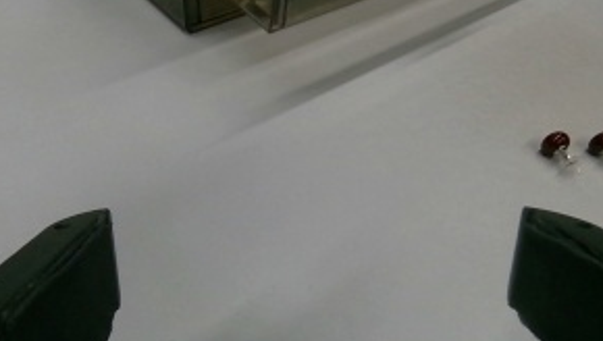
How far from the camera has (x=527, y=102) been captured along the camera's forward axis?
0.24 metres

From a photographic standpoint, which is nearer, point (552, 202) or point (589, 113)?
point (552, 202)

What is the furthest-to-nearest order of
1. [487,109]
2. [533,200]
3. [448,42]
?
[448,42], [487,109], [533,200]

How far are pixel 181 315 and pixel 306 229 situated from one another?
0.178ft

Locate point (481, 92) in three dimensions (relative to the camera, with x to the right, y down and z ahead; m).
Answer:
(0.089, -0.039, 0.237)

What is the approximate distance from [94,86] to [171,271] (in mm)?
109

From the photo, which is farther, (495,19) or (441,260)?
(495,19)

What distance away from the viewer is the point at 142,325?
13.3 centimetres

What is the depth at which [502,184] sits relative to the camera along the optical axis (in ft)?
0.64

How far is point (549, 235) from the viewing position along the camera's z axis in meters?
0.08

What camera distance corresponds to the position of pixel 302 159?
7.50 inches

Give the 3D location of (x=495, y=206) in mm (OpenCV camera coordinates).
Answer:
(76, 15, 184)

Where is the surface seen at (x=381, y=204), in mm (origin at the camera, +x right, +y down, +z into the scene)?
(31, 14, 178)

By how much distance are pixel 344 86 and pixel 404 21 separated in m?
0.08

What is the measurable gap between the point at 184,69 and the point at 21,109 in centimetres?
7.6

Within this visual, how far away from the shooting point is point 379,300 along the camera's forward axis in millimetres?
149

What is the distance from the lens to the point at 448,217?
0.584 ft

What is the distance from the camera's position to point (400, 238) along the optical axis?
16.8cm

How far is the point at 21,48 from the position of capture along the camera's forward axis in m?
0.22

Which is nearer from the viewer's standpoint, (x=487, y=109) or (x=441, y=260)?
(x=441, y=260)

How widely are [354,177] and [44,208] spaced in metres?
0.12

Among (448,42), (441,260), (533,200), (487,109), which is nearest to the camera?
(441,260)

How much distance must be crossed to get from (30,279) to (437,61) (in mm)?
233
